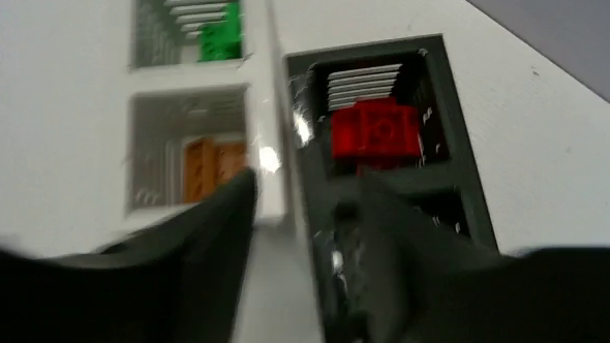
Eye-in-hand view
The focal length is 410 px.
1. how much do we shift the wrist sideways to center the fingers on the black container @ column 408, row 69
right by 6.3 cm
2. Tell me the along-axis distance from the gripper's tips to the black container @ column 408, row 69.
approx. 12.9 cm
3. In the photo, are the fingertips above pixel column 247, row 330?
yes
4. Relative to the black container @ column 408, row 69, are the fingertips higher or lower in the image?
lower
